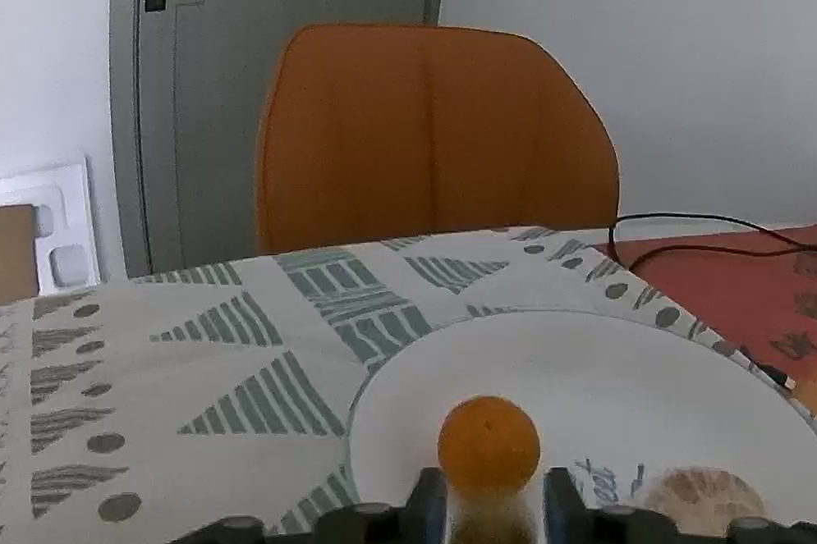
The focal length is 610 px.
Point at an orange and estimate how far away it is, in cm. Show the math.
Location: (488, 450)
Opposite edges: (438, 448), (539, 448)
Apparent size = 539 - 438 = 101 px
Physical size ≈ 4.0 cm
Distance = focal length · physical size / apparent size = 610 · 4.0 / 101 = 24.2 cm
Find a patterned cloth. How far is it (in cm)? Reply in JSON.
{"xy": [27, 447], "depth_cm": 21.9}
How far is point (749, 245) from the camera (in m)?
0.60
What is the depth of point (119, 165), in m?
1.26
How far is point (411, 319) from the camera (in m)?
0.36
